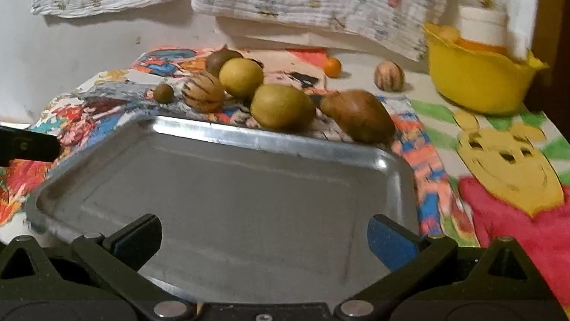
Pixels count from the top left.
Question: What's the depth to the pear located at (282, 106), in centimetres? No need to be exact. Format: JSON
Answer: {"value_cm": 33}

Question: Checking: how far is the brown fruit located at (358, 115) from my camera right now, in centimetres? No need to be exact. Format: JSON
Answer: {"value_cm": 32}

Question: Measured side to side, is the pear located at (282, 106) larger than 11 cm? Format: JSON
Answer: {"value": false}

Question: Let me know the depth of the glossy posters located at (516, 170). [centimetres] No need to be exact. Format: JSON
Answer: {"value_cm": 28}

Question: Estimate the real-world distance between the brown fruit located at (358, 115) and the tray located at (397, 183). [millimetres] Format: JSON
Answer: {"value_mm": 95}

